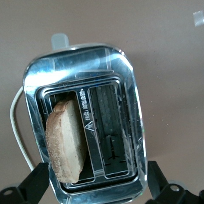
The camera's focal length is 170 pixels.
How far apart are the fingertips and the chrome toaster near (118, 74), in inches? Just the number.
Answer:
4.5
